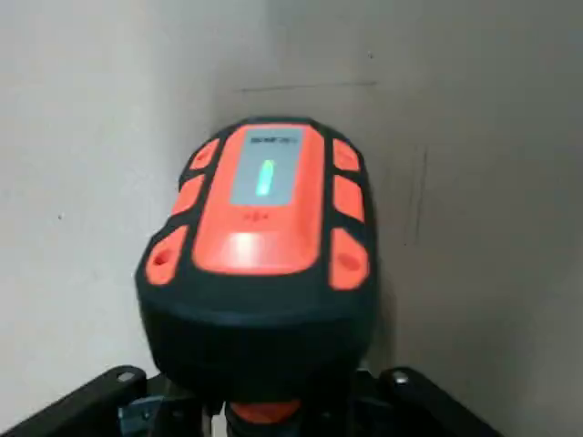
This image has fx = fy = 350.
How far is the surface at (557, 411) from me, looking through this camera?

0.195 meters, roughly.

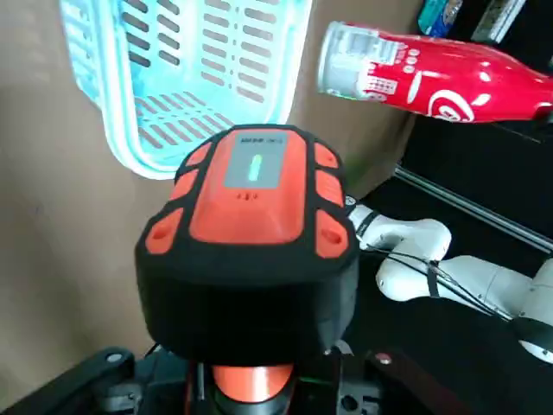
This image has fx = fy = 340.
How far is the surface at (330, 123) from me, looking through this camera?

0.882 meters, roughly.

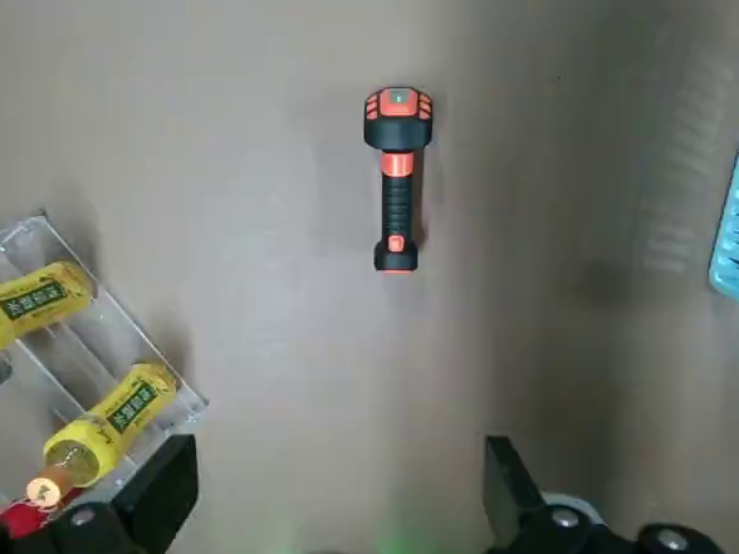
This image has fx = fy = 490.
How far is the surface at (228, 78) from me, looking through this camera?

0.540 meters, roughly.

